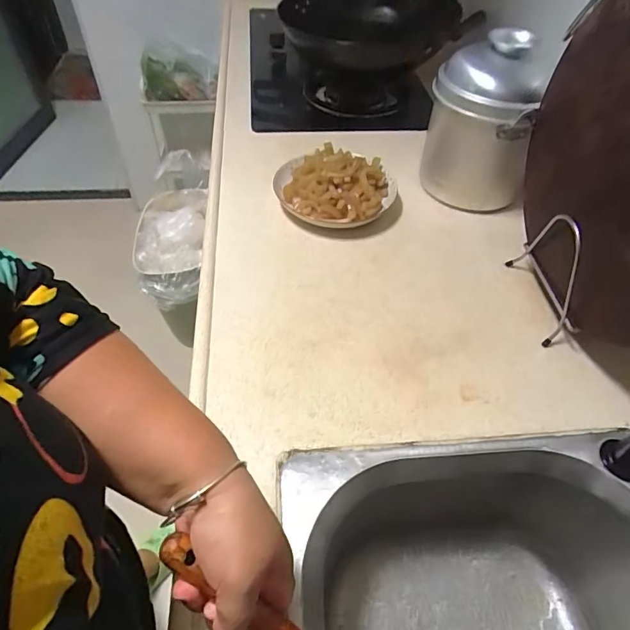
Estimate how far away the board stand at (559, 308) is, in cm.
61.6
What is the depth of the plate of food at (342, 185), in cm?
78.8
